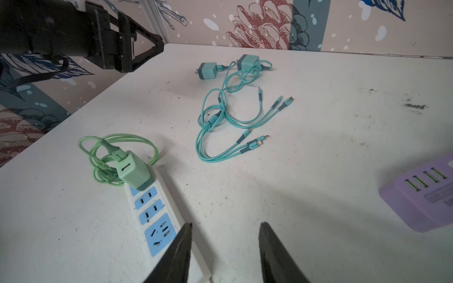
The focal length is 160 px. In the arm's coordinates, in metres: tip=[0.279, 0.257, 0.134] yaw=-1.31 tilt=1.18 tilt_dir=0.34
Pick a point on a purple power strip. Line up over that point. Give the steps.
Purple power strip: at (411, 192)
Where the gripper would land: (244, 256)
Offset right in the image: about 0.181 m
Offset up in the image: about 0.043 m
Image right, in the arm's axes = (cos(yaw), sin(yaw)) = (cos(-1.31), sin(-1.31)) = (0.258, -0.966)
Image up, in the arm's axes = (-sin(yaw), cos(yaw)) = (0.966, 0.258)
Move = offset right * image right + offset up * image up = 0.181 * (0.258, -0.966) + 0.043 * (0.966, 0.258) = (0.088, -0.164) m
New position = tip + move = (0.279, 0.257) + (0.088, -0.164) = (0.367, 0.093) m
Distance to move = sqrt(0.088^2 + (-0.164)^2) = 0.186 m
Lined up before the move (within 0.02 m)? 0.186 >= 0.02, so no
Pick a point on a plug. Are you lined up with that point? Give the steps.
Plug: at (208, 69)
Where the gripper would land: (244, 256)
Offset right in the image: about -0.058 m
Offset up in the image: about 0.384 m
Image right, in the arm's axes = (cos(yaw), sin(yaw)) = (cos(-1.31), sin(-1.31)) = (0.258, -0.966)
Image up, in the arm's axes = (-sin(yaw), cos(yaw)) = (0.966, 0.258)
Move = offset right * image right + offset up * image up = -0.058 * (0.258, -0.966) + 0.384 * (0.966, 0.258) = (0.356, 0.155) m
New position = tip + move = (0.279, 0.257) + (0.356, 0.155) = (0.635, 0.412) m
Distance to move = sqrt(0.356^2 + 0.155^2) = 0.388 m
Lined up (within 0.02 m)? 0.388 >= 0.02, so no
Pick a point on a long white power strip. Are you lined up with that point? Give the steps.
Long white power strip: at (158, 217)
Where the gripper would land: (244, 256)
Offset right in the image: about -0.108 m
Offset up in the image: about 0.041 m
Image right, in the arm's axes = (cos(yaw), sin(yaw)) = (cos(-1.31), sin(-1.31)) = (0.258, -0.966)
Image up, in the arm's axes = (-sin(yaw), cos(yaw)) = (0.966, 0.258)
Move = offset right * image right + offset up * image up = -0.108 * (0.258, -0.966) + 0.041 * (0.966, 0.258) = (0.012, 0.115) m
New position = tip + move = (0.279, 0.257) + (0.012, 0.115) = (0.291, 0.372) m
Distance to move = sqrt(0.012^2 + 0.115^2) = 0.116 m
Lined up (within 0.02 m)? 0.116 >= 0.02, so no
